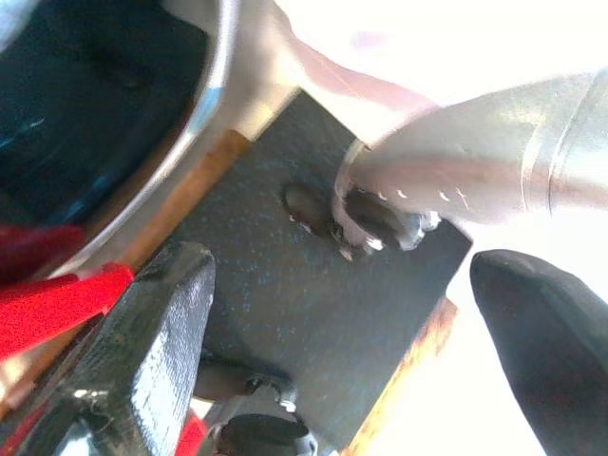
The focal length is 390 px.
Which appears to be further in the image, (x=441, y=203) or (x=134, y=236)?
(x=134, y=236)

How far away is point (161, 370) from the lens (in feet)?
0.208

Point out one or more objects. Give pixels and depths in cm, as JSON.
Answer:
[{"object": "dark mat", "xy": [285, 285], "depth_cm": 70.5}]

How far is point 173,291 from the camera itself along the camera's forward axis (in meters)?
0.070

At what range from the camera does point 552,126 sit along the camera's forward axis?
17.6cm

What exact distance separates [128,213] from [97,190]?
0.270 feet

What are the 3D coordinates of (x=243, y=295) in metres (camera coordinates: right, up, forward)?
(-0.111, -0.125, 0.686)

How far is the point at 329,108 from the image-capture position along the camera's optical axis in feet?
2.500

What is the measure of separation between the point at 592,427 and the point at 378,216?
11.74 inches

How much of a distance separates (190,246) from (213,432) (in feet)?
1.087

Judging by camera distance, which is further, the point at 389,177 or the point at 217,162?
the point at 217,162

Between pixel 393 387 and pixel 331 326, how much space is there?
0.196 m

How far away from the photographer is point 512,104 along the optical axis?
198 mm

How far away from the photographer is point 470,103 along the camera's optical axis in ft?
0.749

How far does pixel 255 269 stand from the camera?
0.695 metres

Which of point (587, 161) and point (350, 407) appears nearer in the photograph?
point (587, 161)

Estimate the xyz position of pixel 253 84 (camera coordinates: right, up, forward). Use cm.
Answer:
(-12.3, 32.9, 89.6)

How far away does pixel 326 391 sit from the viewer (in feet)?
2.332
